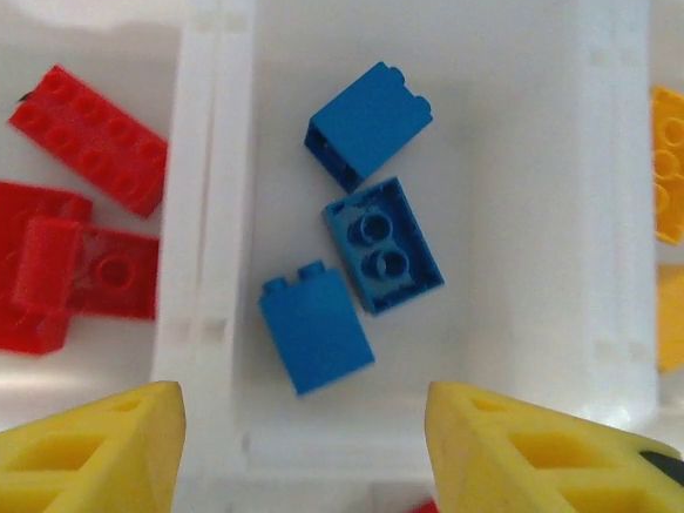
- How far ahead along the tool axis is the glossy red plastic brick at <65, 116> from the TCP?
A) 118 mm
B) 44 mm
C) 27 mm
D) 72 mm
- A) 118 mm
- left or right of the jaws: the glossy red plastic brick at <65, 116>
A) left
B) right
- A) left
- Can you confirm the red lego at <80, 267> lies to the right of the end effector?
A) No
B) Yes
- A) No
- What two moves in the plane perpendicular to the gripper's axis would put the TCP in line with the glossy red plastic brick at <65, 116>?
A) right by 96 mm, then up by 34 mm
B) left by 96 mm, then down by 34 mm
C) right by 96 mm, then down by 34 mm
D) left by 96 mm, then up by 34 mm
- D) left by 96 mm, then up by 34 mm
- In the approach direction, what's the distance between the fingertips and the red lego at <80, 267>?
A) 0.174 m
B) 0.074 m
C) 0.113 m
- B) 0.074 m
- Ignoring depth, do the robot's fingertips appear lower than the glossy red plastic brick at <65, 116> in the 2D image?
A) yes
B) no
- A) yes
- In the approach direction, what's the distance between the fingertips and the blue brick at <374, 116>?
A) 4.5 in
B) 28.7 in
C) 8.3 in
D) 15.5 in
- A) 4.5 in
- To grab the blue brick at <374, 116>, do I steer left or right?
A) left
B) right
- B) right
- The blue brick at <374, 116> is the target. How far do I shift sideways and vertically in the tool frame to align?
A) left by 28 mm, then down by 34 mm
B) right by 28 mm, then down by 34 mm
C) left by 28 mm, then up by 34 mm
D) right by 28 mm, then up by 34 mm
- D) right by 28 mm, then up by 34 mm
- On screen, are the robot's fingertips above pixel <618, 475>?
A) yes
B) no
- A) yes
